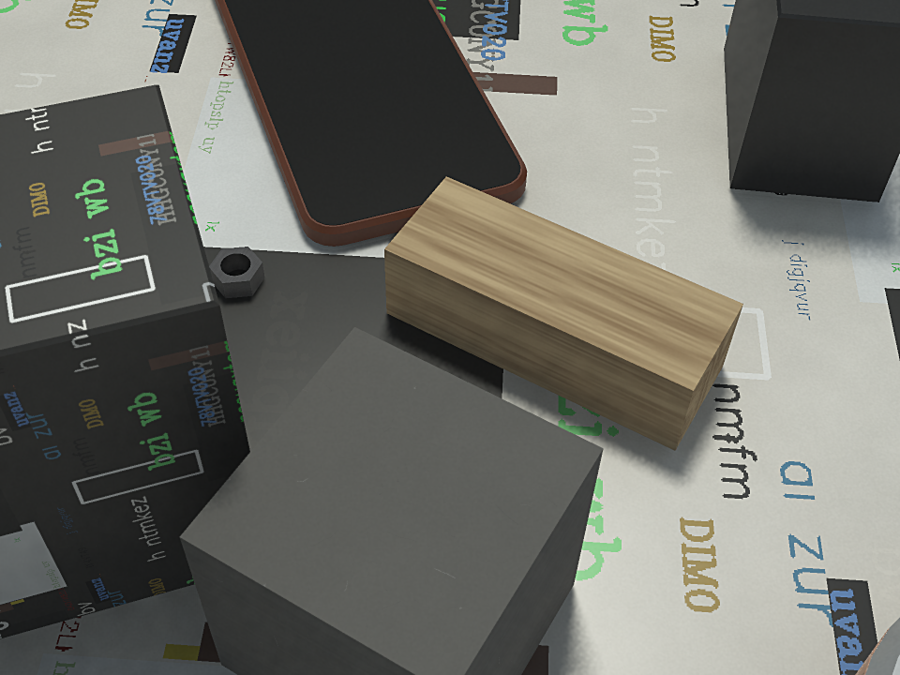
| camera distance difference pixel column 446, row 246 vs the cube at column 393, row 527 | 88 mm. |
| the nut at column 237, row 262 z-depth | 338 mm. |
| distant one of pixel column 363, row 573, the block at column 560, row 309 | The block at column 560, row 309. |
| nearer item, pixel column 673, row 649 vs pixel column 806, row 99 | Pixel column 673, row 649. |
| nearer item, pixel column 557, row 112 vs pixel column 389, row 513 | Pixel column 389, row 513. |
| distance camera to pixel column 245, row 1 | 403 mm. |
| Euclidean distance the nut at column 237, row 262 to the block at column 560, row 309 | 97 mm. |
